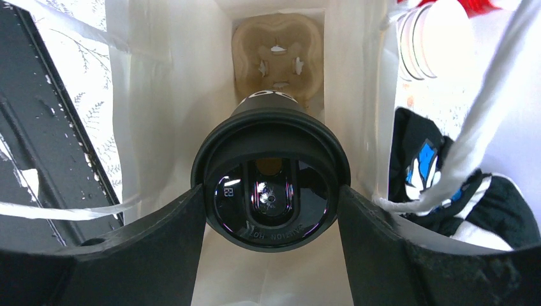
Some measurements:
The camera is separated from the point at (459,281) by 5 centimeters.
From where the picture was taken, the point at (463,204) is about 52 centimeters away.
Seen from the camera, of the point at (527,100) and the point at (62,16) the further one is the point at (527,100).
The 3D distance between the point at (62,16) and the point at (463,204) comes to 67 centimeters.
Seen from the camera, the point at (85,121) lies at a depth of 31 centimeters.
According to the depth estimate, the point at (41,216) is 30 centimeters from the camera.
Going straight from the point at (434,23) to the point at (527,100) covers 39 centimeters.
